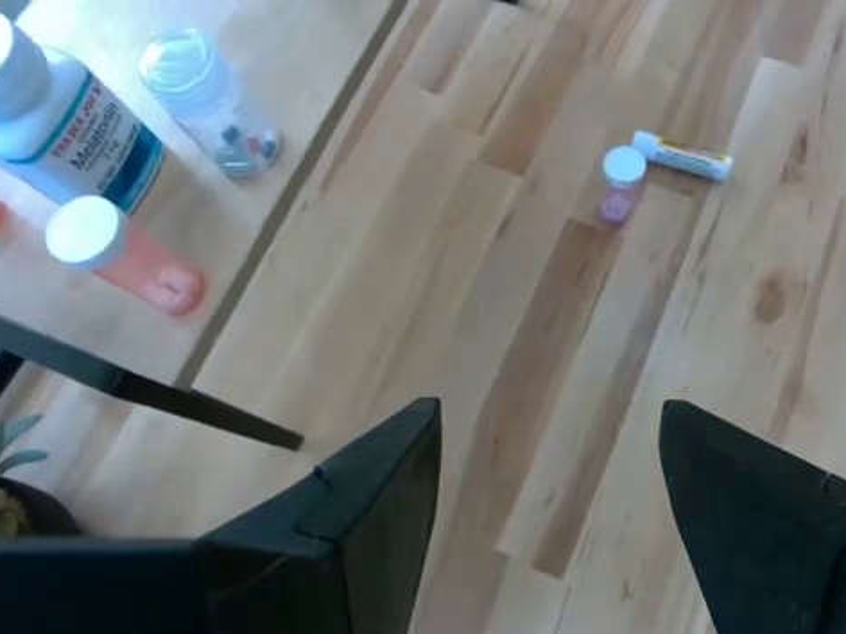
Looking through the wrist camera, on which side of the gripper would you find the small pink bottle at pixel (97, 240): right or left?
left
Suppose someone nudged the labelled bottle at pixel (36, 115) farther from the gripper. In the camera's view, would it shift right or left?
left
